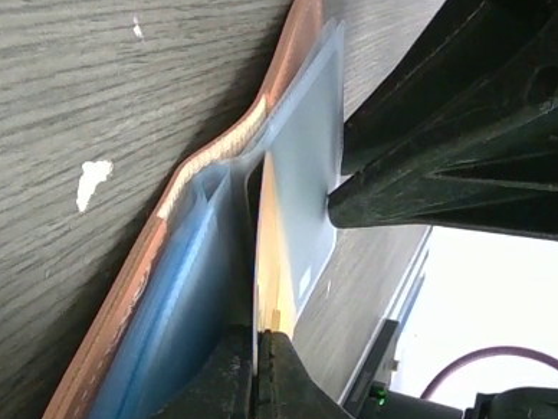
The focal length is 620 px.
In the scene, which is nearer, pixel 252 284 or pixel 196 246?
pixel 196 246

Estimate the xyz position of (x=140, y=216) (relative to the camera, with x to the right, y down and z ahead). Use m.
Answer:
(-0.027, 0.002, 0.119)

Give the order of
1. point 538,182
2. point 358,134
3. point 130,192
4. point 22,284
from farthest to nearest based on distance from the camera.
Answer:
point 358,134 → point 538,182 → point 130,192 → point 22,284

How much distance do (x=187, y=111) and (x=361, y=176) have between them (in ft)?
0.24

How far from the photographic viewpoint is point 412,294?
59.5 centimetres

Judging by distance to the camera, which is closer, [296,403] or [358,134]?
[296,403]

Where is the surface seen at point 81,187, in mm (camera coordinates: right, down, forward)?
(-32, -3, 101)

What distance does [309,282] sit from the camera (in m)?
0.21

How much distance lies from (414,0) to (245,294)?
0.809ft

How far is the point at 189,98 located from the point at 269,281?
0.05 meters

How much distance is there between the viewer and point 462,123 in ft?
0.53

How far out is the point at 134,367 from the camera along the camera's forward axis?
10.5cm

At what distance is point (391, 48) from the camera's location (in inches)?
12.06

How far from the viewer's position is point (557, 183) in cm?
17.3

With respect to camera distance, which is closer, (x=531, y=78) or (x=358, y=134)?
(x=531, y=78)

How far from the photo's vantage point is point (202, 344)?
4.93 inches

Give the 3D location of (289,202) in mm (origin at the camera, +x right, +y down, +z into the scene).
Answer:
(3, -2, 172)

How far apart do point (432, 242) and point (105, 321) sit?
60.0cm

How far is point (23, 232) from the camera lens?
0.294 feet

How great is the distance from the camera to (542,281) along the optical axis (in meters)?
0.64

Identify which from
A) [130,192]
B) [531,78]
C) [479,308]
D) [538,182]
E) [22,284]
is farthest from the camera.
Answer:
[479,308]

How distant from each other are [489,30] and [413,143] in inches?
1.39
